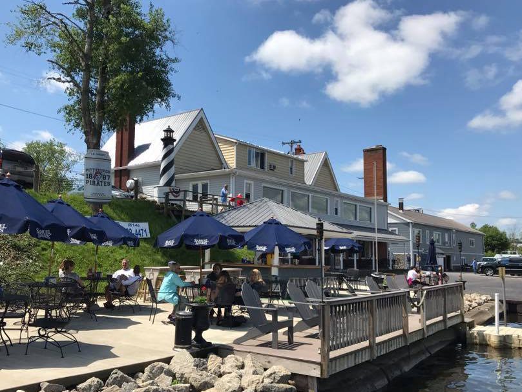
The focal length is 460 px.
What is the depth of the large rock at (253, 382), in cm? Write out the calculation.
Endpoints: (241, 380), (262, 380)
True span ≈ 32.1 cm
Span in pixels = 262 - 241 = 21 px
Distance from the camera = focal length · true span / span in pixels = 460 · 32.1 / 21 = 703.1 cm
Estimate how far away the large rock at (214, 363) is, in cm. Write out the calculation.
Endpoints: (214, 354), (214, 375)
True span ≈ 34.6 cm
Span in pixels = 375 - 354 = 21 px
Distance from the camera = focal length · true span / span in pixels = 460 · 34.6 / 21 = 757.9 cm
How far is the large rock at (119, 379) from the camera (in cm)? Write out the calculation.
Endpoints: (105, 381), (134, 381)
True span ≈ 38.4 cm
Span in pixels = 134 - 105 = 29 px
Distance from the camera = focal length · true span / span in pixels = 460 · 38.4 / 29 = 609.1 cm
